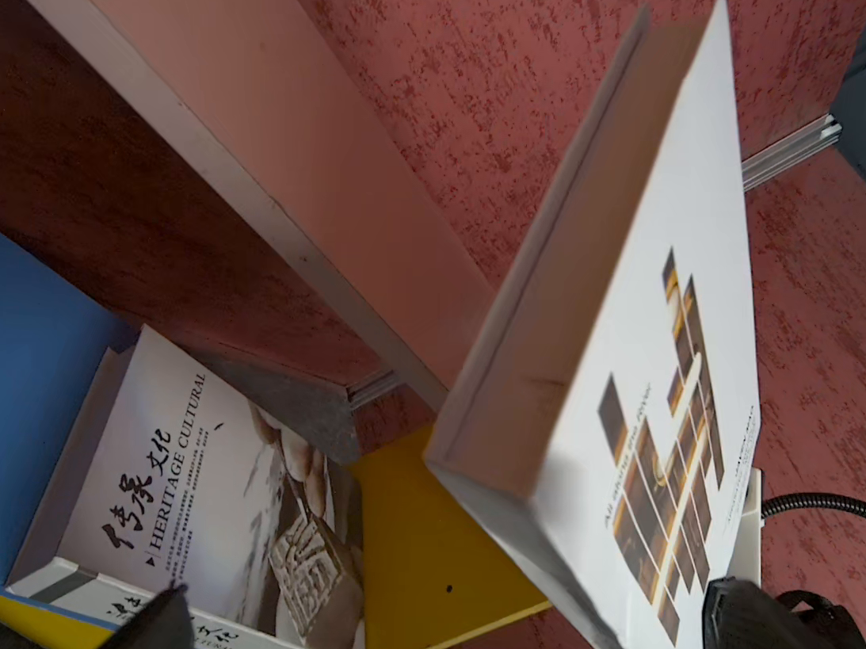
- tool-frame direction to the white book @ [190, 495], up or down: down
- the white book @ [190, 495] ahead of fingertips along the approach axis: 0.216 m
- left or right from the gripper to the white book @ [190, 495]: left
